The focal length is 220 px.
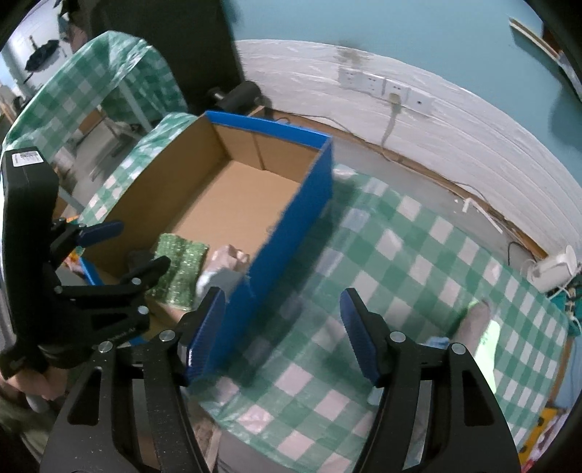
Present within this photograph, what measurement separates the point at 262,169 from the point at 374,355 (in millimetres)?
348

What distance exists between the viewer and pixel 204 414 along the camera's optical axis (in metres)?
0.206

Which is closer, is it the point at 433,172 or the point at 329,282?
the point at 329,282

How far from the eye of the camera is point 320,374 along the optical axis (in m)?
0.222

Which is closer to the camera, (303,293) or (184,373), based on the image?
(184,373)

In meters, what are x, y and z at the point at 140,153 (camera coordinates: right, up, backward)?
(-0.358, 0.210, -0.464)

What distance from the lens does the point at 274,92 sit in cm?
88.9

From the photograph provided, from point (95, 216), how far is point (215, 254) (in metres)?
0.388

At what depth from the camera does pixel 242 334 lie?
25.3cm

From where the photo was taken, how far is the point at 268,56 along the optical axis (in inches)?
28.18

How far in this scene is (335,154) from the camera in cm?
85.6

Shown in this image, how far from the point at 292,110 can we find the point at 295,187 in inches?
30.54

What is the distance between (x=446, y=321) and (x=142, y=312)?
0.338 metres

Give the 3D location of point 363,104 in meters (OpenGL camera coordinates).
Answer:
(0.304, 0.483, -0.687)

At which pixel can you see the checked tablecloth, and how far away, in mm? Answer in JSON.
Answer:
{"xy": [418, 255], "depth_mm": 266}

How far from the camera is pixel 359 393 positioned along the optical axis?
208 mm

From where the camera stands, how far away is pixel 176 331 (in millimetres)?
76

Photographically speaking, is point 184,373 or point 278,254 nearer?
point 184,373
